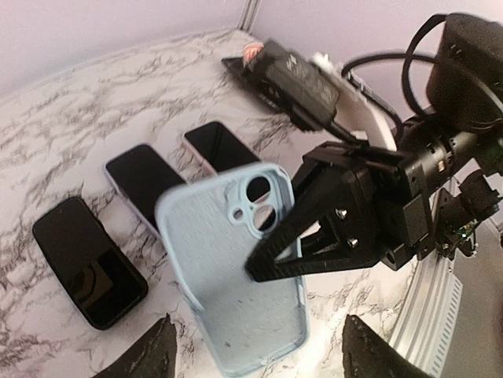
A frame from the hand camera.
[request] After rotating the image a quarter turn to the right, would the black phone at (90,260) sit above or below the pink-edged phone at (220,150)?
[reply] Above
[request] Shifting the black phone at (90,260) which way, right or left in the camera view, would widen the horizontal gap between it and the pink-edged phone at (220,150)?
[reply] Left
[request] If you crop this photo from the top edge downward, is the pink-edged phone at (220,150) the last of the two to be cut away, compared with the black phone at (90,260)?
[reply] No
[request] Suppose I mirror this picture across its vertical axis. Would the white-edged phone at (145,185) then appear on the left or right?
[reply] Right
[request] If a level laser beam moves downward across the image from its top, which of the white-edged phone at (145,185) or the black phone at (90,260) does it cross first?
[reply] The white-edged phone
